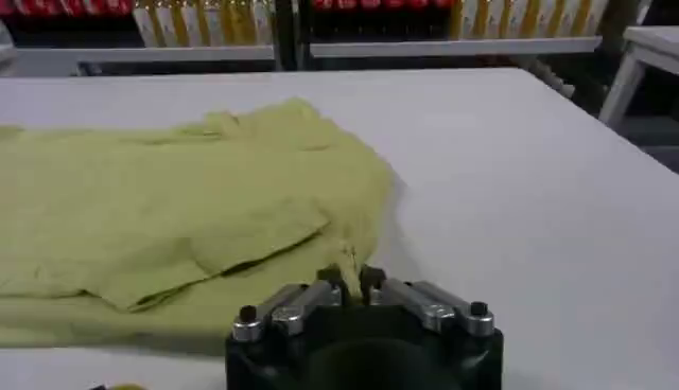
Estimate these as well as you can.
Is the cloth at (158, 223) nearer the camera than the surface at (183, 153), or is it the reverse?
The cloth at (158, 223)
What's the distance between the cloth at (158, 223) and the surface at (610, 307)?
0.35m
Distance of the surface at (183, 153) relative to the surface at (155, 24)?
0.94m
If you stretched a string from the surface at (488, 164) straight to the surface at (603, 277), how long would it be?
0.17m
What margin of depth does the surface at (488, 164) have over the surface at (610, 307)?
0.15m
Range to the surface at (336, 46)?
1.08m
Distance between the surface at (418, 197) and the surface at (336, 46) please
0.88m
